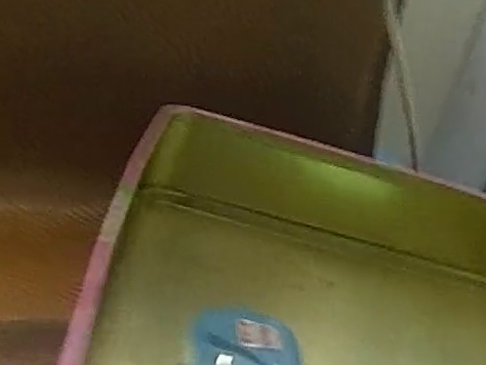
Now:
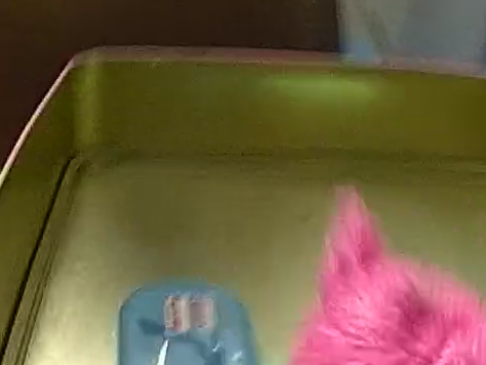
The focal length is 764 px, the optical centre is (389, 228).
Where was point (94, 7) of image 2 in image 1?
[192, 68]
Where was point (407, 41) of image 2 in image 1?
[422, 158]
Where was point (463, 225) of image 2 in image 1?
[454, 321]
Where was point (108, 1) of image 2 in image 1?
[204, 66]
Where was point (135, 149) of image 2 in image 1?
[195, 196]
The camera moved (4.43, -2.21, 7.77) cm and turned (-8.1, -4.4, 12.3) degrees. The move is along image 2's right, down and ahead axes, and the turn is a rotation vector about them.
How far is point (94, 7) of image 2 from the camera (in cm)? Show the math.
Same point in image 1: (192, 68)
Lens distortion: too large to triangulate
Estimated depth ≈ 37.8 cm
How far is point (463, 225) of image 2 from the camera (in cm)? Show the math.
Same point in image 1: (454, 321)
Lens distortion: small
With the camera's turn undone = (454, 321) rotated by (8.1, 4.4, -12.3) degrees = (520, 191)
Shift in x = 520 - 463 = 57 px
Pixels from centre = 520 - 389 = 131 px
Depth = (focal length * move right - pixels from centre * move ahead) / shift = (764 * 4.43 - 131 * 7.77) / 57 = (3384.52 - 1017.87) / 57 = 2366.65 / 57 = 41.5 cm
